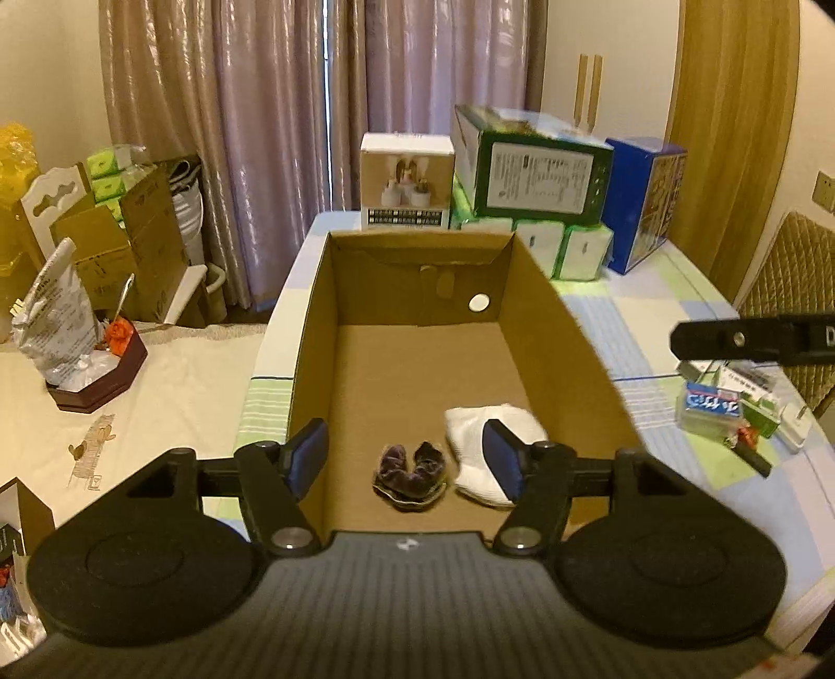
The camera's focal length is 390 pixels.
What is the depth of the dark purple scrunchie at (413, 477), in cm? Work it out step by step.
Real size ~ 6.1 cm
Edges: (372, 480), (447, 474)
Size in pixels = sqrt((447 - 372)**2 + (480 - 474)**2) = 75 px
Distance from the camera = focal length * real size / size in pixels = 390 * 6.1 / 75 = 31.7 cm
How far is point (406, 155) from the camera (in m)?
0.503
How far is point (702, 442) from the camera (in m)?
0.346
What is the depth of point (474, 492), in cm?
30.0
